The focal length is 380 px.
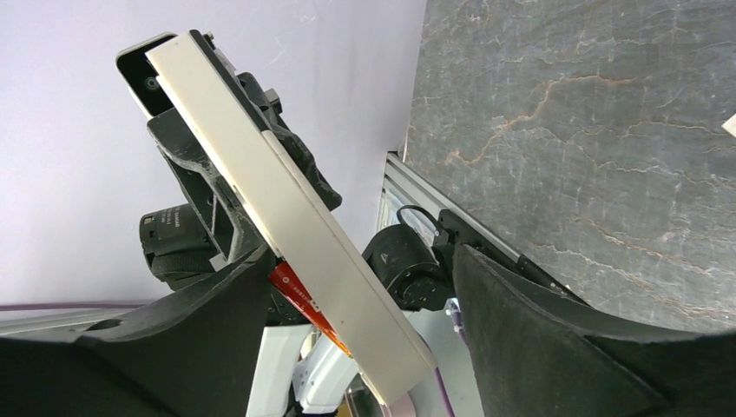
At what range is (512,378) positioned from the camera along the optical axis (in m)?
0.091

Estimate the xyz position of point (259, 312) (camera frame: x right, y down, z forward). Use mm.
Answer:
(-37, 36, 131)

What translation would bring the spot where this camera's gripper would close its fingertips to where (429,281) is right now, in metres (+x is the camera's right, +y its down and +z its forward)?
(0.064, 0.055, 0.223)

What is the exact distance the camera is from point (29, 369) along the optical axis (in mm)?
46

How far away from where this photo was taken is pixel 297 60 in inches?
22.59

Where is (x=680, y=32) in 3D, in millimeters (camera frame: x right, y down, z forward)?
(211, -119, 251)

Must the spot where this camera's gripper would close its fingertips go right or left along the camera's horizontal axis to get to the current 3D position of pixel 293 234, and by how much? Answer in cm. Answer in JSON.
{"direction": "left", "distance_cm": 2.3}

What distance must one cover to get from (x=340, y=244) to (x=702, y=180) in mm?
259

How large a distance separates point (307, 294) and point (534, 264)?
0.316 metres

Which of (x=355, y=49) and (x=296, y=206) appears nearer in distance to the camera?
(x=296, y=206)

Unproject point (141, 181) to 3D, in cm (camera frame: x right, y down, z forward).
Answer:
(-34.8, -4.3, 57.8)

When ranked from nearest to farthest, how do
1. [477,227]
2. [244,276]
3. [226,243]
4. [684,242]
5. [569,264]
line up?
[244,276] < [226,243] < [684,242] < [569,264] < [477,227]

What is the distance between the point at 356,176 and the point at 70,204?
452 mm

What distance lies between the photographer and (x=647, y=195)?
27.6 cm

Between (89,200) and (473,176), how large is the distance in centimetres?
56.4

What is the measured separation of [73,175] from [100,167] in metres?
0.038

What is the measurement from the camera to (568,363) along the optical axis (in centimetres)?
6.5

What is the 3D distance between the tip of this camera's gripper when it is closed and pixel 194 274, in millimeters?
183

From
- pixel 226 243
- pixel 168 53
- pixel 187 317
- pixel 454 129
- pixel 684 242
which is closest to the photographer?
pixel 187 317

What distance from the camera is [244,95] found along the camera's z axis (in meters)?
0.137

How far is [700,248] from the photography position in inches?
9.68

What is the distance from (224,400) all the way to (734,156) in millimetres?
304

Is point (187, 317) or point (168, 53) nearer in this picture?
point (187, 317)

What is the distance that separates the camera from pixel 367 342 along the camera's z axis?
4.70 inches

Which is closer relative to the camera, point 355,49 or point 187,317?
point 187,317

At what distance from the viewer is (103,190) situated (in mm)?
566

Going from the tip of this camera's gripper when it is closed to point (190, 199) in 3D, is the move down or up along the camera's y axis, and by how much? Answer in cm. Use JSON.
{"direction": "up", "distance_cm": 2.3}
